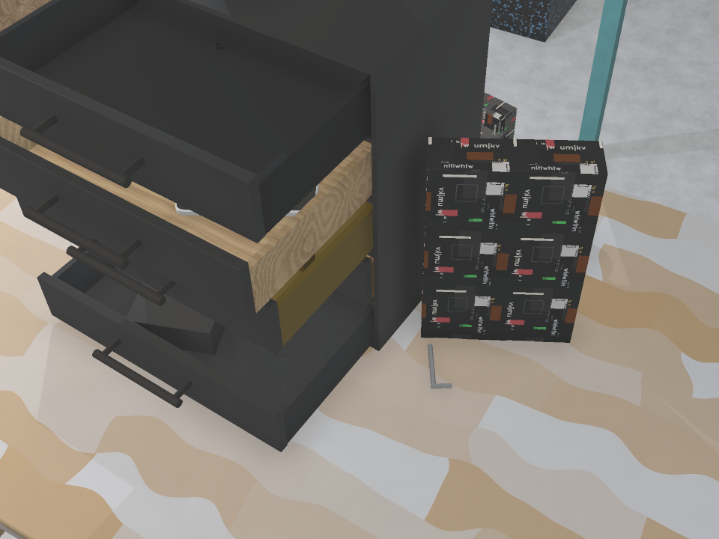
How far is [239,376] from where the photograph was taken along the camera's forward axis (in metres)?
1.170

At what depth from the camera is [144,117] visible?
98.3cm

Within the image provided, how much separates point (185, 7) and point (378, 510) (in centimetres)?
60.9

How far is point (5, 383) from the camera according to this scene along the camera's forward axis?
3.878 ft

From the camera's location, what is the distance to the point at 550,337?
1200 millimetres

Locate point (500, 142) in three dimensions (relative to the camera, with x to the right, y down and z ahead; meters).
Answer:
(0.154, -0.138, 1.035)

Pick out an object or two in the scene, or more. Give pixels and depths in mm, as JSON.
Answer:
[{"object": "hex key", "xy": [433, 371], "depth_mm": 1173}]

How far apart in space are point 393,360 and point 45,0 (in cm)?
91.8

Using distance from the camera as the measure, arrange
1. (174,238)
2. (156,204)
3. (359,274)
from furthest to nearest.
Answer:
(359,274)
(156,204)
(174,238)

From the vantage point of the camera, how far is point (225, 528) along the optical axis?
104.1cm

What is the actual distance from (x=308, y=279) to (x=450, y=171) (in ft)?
0.625

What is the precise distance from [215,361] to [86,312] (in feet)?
0.555

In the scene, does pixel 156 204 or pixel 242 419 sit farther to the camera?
pixel 242 419

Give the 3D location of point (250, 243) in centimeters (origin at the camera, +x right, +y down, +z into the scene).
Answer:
(-11.2, -2.6, 97.2)

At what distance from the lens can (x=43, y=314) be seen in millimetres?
1259

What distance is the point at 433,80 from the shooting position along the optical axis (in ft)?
3.307

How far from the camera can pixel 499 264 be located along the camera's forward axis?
3.635 ft

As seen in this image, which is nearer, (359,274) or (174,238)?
(174,238)
